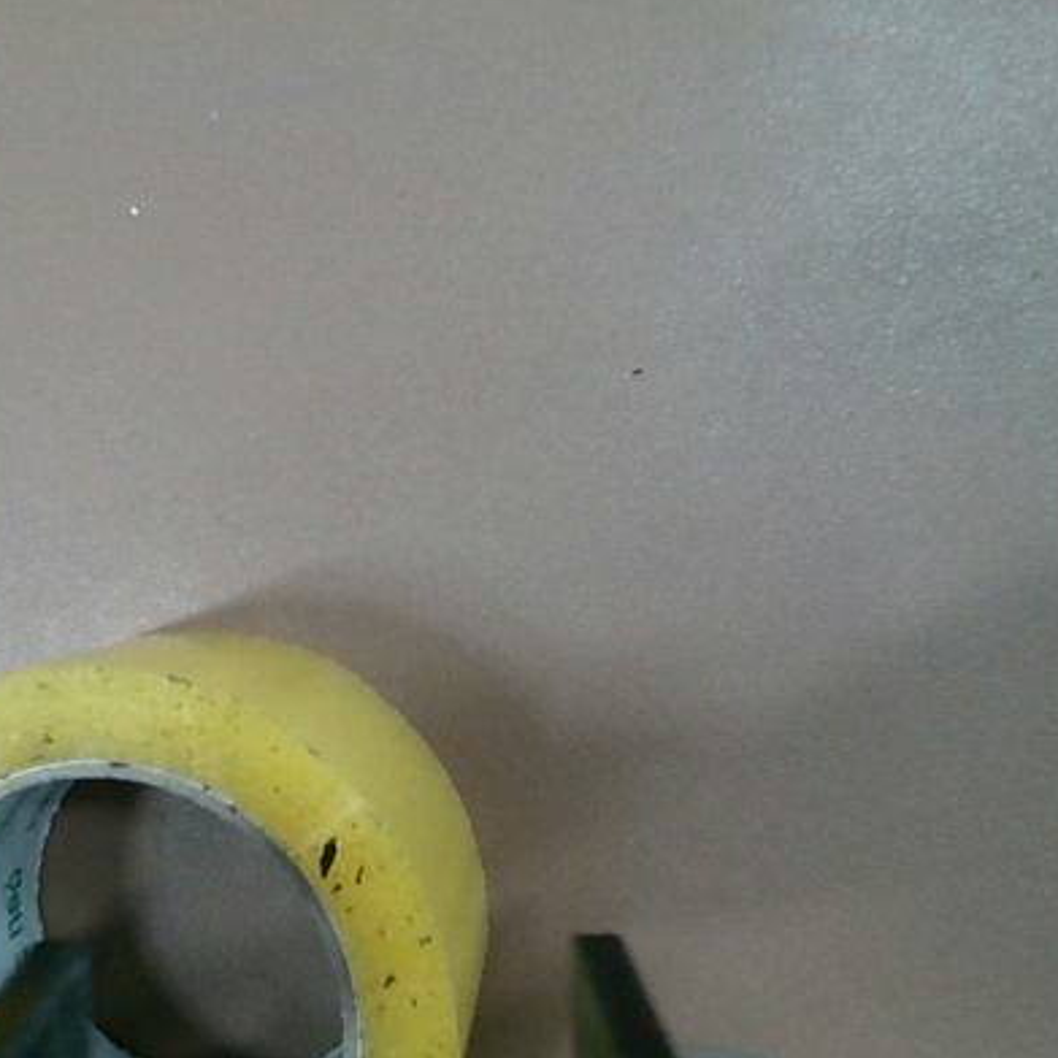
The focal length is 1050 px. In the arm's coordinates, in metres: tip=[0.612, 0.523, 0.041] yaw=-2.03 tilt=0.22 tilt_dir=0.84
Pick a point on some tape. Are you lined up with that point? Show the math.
Tape: at (147, 943)
Where the gripper would land: (331, 970)
Offset right in the picture ≈ -0.052 m
Offset up in the picture ≈ -0.016 m (measured parallel to the ground, though from here the point appears above the landing spot)
Picture right, in the arm's axes = (cos(yaw), sin(yaw)) = (cos(-2.03), sin(-2.03)) = (-0.443, -0.896)
Picture up, in the arm's axes = (-sin(yaw), cos(yaw)) = (0.896, -0.443)
Move = offset right × picture right + offset up × picture up = -0.052 × (-0.443, -0.896) + (-0.016) × (0.896, -0.443) = (0.009, 0.054) m
Target = tip + move = (0.612, 0.523) + (0.009, 0.054) = (0.621, 0.577) m
Distance to move = √(0.009² + 0.054²) = 0.055 m
Lined up (within 0.02 m)? 0.055 ≥ 0.02, so no
